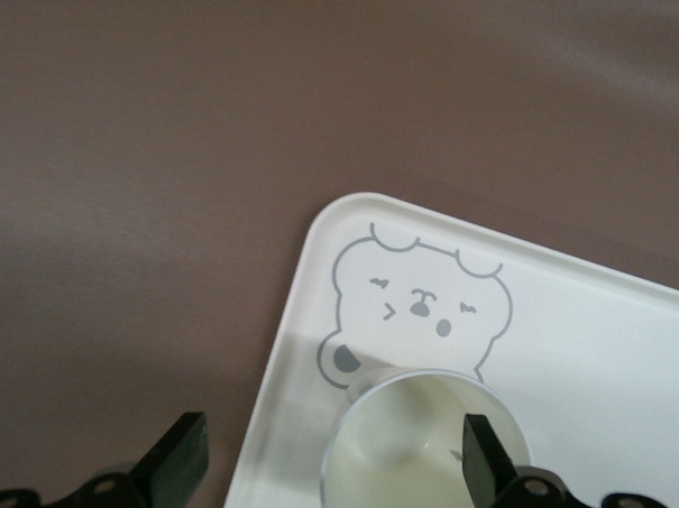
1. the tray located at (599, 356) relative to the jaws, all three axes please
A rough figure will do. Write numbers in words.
fifteen centimetres right; one centimetre up; nine centimetres forward
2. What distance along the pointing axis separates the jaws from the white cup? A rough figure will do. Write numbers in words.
five centimetres
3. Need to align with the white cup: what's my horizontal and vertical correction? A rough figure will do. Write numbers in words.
three centimetres right; five centimetres down
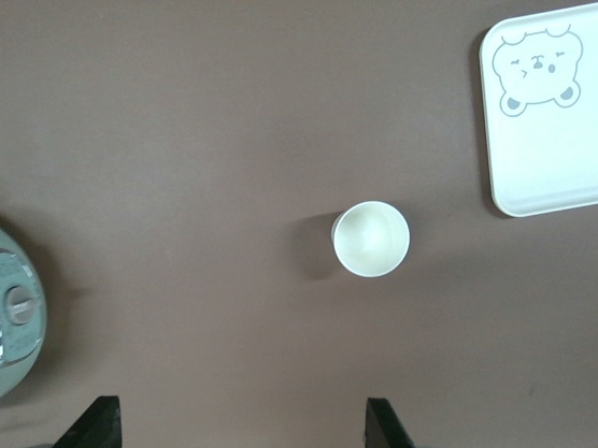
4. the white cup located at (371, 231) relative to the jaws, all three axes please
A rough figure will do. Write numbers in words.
thirteen centimetres right; seven centimetres up; thirty-five centimetres forward
